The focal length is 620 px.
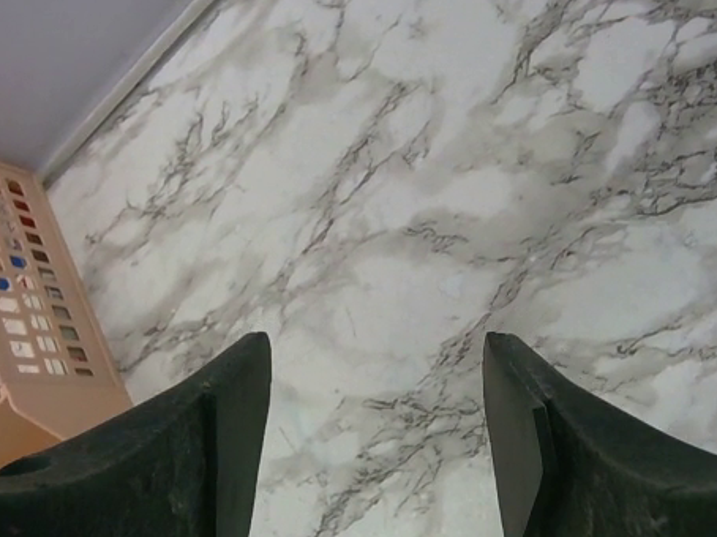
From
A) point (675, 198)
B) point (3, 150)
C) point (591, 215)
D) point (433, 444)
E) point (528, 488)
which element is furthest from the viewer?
point (3, 150)

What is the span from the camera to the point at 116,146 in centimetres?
54.1

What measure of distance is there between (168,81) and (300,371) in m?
0.282

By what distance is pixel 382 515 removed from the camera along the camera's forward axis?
0.342 metres

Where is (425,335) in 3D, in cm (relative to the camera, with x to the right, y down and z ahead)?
(3.8, 3.8, 35.0)

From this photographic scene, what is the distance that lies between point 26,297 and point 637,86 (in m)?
0.435

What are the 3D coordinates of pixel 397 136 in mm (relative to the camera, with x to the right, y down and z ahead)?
(25, -82, 388)

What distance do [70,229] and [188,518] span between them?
514 mm

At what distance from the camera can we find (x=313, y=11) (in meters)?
0.450

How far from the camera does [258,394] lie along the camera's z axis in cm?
13.6

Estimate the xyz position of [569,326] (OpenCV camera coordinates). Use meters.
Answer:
(0.107, 0.029, 0.308)

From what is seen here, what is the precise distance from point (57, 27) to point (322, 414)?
0.377m

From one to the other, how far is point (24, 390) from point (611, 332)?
35.4 centimetres

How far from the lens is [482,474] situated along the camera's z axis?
12.47 inches

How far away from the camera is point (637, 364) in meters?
0.287

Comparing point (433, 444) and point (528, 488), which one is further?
point (433, 444)

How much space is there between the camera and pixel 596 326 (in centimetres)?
30.1

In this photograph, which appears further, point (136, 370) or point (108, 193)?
point (108, 193)

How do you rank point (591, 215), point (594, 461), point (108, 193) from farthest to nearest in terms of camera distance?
point (108, 193) → point (591, 215) → point (594, 461)

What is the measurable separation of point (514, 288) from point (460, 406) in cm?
7.0

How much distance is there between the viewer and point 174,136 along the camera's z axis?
0.503 metres

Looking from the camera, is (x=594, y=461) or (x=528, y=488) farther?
(x=528, y=488)

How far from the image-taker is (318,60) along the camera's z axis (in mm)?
437
